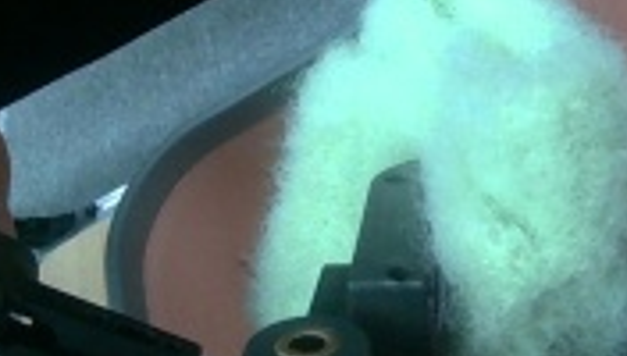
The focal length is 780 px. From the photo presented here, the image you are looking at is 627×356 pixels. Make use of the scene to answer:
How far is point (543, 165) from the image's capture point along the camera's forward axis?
7.4 cm

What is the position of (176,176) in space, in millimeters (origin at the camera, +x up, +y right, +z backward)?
(0, -39, -239)

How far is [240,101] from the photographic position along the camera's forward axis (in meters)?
0.23

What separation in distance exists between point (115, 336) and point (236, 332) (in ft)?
0.53

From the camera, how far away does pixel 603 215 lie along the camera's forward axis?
75 mm

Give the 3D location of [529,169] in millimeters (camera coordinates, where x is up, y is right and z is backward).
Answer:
(1, 22, -75)

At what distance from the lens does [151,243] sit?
236 mm

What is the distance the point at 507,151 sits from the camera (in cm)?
7.5

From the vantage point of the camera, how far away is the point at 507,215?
76 millimetres

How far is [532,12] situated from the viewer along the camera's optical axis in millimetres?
82

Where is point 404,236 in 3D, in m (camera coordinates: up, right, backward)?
(-0.006, 0.010, -0.079)

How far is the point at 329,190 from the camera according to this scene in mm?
92

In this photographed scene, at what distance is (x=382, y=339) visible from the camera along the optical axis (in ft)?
0.24

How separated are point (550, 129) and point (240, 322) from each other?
193 millimetres

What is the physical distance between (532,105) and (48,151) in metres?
0.35
